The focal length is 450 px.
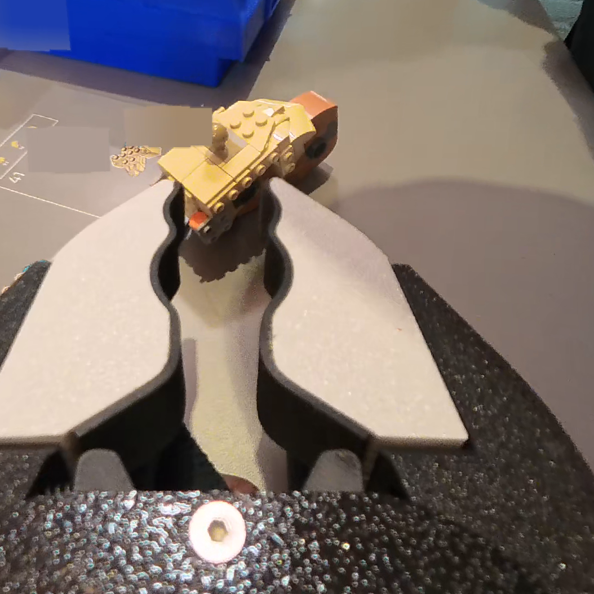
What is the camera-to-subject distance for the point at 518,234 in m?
0.253

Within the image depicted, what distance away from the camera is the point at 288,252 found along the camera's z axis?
0.097m

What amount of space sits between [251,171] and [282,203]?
0.079 meters

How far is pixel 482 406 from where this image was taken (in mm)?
75

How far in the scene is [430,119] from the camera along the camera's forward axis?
29.7 centimetres

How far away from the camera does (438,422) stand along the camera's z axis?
72 millimetres

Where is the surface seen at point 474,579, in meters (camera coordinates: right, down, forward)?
(0.017, 0.027, 0.055)

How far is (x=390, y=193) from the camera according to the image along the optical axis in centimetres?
25.5

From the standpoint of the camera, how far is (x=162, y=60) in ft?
0.885

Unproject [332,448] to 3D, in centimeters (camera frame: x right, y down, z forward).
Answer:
(0.4, 2.1, 7.2)

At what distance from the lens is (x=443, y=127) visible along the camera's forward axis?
0.965 feet

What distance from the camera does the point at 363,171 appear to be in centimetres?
26.1

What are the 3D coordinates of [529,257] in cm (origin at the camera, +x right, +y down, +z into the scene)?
(11.2, -2.3, 24.4)
